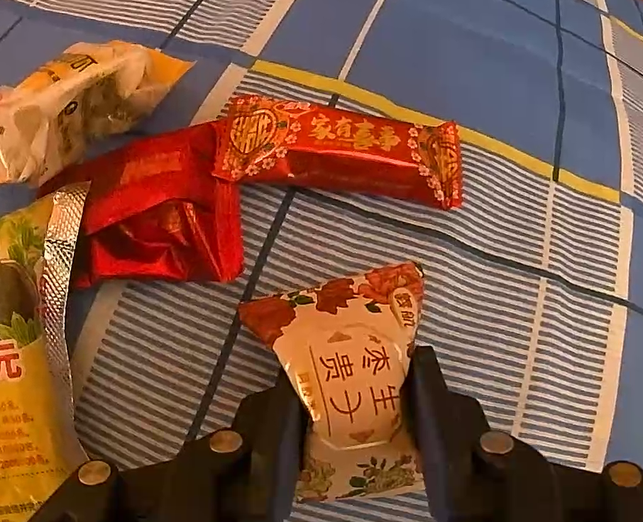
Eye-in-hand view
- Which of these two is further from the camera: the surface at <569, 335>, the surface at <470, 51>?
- the surface at <470, 51>
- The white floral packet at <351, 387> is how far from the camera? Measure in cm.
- 9.7 centimetres
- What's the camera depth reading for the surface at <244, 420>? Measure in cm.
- 8.8 centimetres
